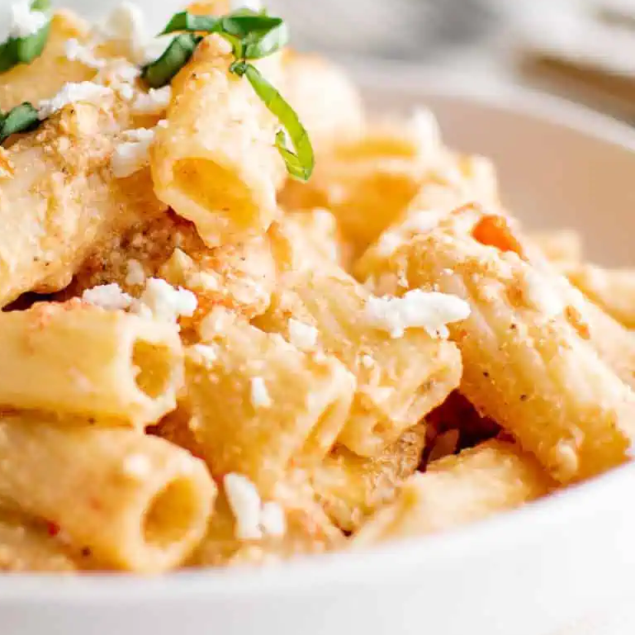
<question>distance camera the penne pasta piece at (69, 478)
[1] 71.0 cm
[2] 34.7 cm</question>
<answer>2</answer>
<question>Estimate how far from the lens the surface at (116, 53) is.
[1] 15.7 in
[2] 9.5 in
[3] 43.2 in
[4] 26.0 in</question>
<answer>1</answer>
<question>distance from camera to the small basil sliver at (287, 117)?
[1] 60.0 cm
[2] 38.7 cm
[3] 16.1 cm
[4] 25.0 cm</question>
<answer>2</answer>
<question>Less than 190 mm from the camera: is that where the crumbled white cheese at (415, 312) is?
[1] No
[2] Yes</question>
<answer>1</answer>
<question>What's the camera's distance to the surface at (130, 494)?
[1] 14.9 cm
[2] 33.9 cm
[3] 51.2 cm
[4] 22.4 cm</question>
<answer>2</answer>
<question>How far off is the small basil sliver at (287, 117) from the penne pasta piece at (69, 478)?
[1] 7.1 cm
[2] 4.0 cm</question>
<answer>1</answer>
